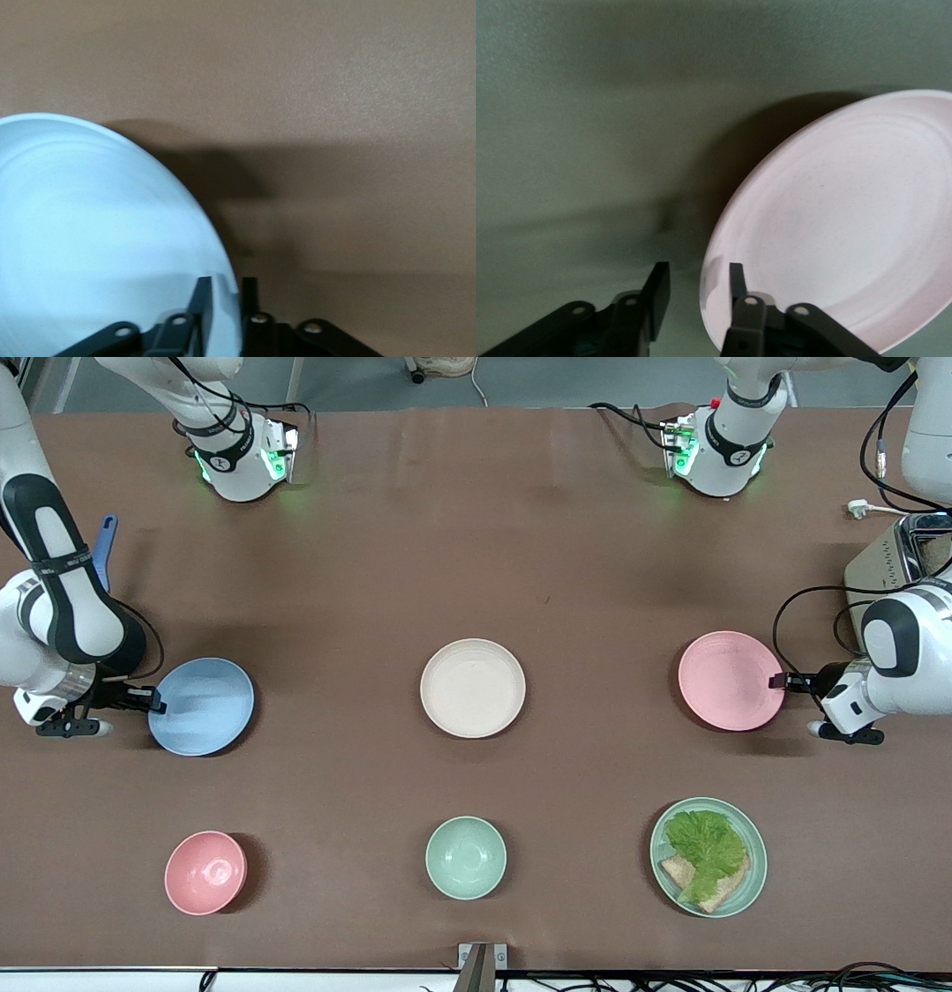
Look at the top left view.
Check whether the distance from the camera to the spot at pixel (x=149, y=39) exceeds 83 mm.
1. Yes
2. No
1.
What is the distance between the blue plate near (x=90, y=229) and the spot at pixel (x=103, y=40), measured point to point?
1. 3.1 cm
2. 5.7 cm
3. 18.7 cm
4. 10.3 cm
4.
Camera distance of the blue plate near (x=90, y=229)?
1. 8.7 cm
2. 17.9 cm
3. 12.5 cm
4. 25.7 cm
2.
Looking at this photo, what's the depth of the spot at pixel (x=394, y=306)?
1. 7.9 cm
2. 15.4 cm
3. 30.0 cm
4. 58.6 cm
2.
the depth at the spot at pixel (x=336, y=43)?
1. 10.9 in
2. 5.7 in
2.
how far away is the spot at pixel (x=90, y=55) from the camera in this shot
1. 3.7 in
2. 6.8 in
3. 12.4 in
2.
